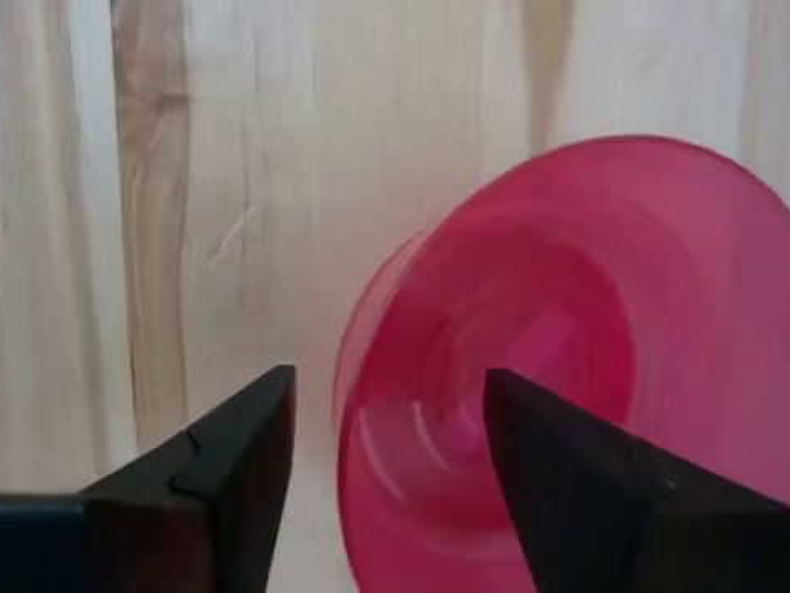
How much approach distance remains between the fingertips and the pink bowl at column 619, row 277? Approximately 4.0 cm
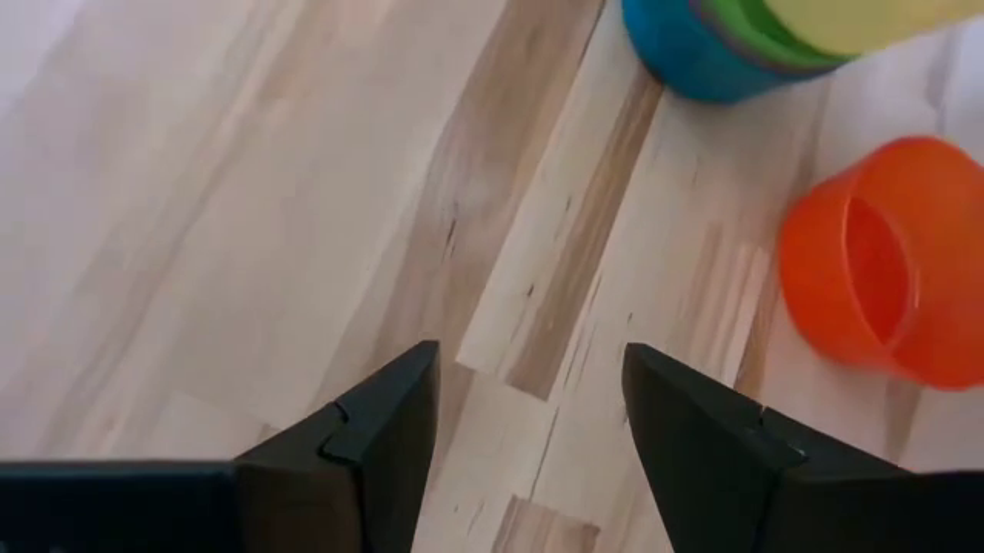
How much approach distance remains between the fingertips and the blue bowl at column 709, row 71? Approximately 14.5 cm
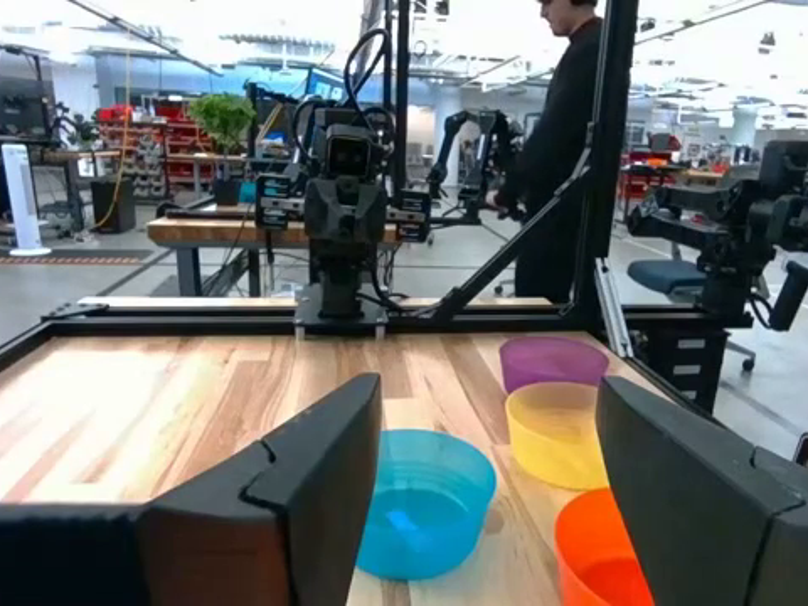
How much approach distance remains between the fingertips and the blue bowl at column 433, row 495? Approximately 23.9 cm
